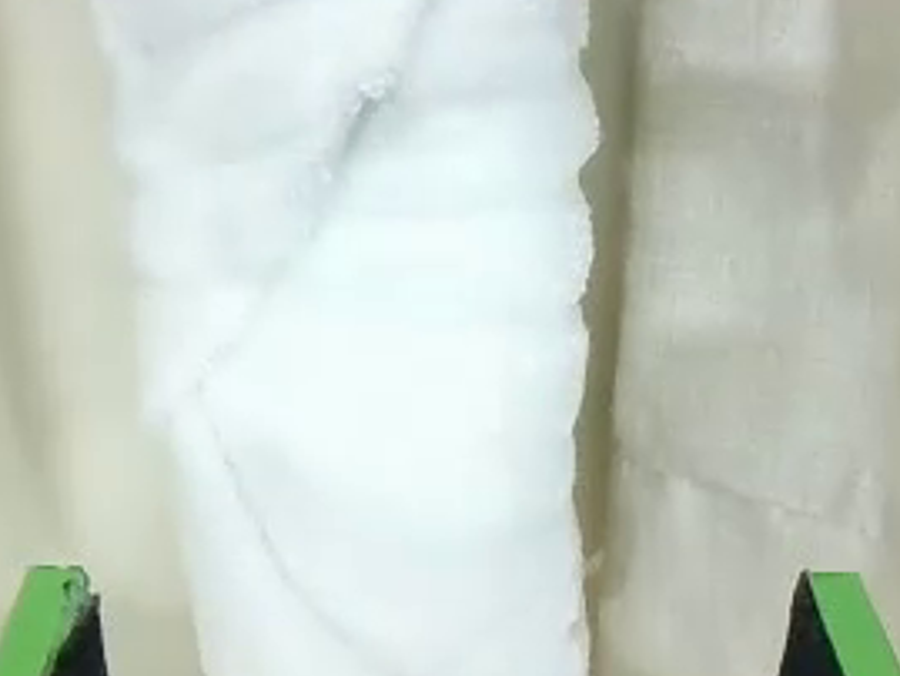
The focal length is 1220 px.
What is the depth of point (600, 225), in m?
0.266
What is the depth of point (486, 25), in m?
0.177
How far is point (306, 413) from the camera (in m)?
0.193
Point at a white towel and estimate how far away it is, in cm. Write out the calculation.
Pixel: (366, 312)
Endpoints: (141, 361), (585, 295)
Apparent size = √((585 − 141)² + (361 − 295)²) = 449 px
Physical size ≈ 7.4 cm
Distance = focal length × physical size / apparent size = 1220 × 7.4 / 449 = 20.1 cm
